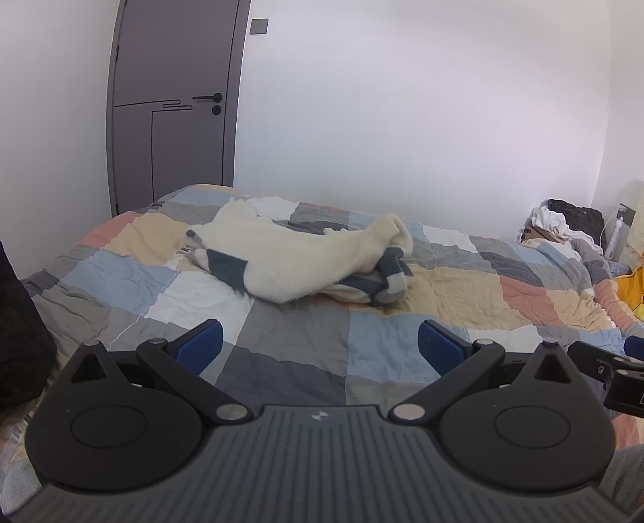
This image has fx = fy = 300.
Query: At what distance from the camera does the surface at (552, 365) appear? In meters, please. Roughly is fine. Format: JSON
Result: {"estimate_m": 0.07}
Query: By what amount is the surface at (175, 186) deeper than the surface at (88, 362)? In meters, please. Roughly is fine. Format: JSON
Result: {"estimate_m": 1.60}
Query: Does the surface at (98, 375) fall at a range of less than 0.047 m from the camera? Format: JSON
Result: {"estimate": false}
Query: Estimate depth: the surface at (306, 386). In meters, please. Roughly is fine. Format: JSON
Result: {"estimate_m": 0.40}
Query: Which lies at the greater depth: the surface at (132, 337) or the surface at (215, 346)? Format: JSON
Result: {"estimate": "surface at (132, 337)"}
